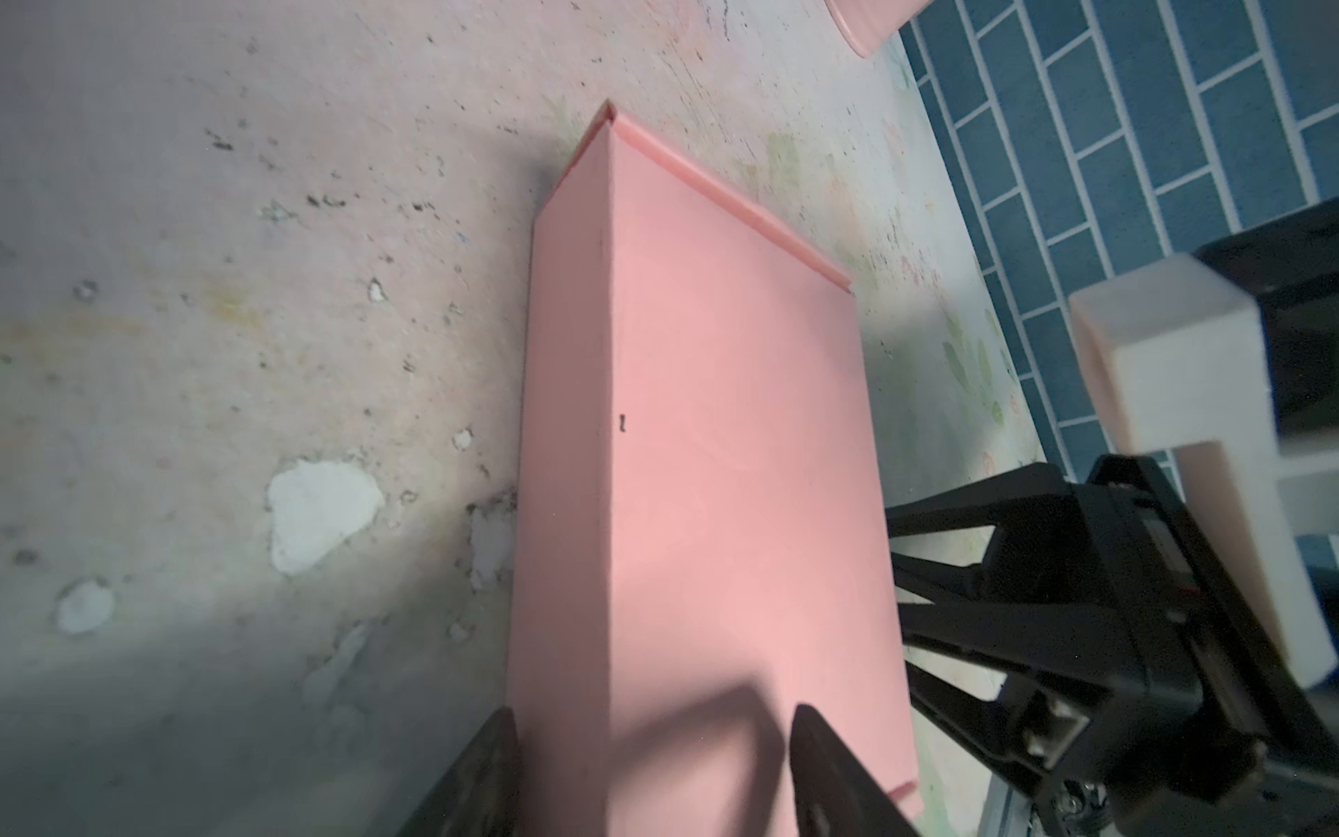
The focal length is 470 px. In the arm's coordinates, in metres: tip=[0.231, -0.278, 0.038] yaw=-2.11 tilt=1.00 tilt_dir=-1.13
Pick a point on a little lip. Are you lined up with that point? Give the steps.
Little lip: at (724, 203)
Spot straight below the gripper: (647, 730)
Offset right in the picture: about 0.014 m
Offset up in the picture: about 0.120 m
Picture right, in the arm's axes = (cos(yaw), sin(yaw)) = (cos(-2.11), sin(-2.11)) = (-0.513, -0.858)
Picture up, in the arm's axes = (-sin(yaw), cos(yaw)) = (0.858, -0.513)
Move = offset right * picture right + offset up * picture up = 0.014 * (-0.513, -0.858) + 0.120 * (0.858, -0.513) = (0.096, -0.074) m
Target = tip + move = (0.231, -0.278) + (0.096, -0.074) = (0.327, -0.352) m
Distance to move = sqrt(0.096^2 + (-0.074)^2) = 0.121 m
Lined up (within 0.02 m)? 0.121 >= 0.02, so no
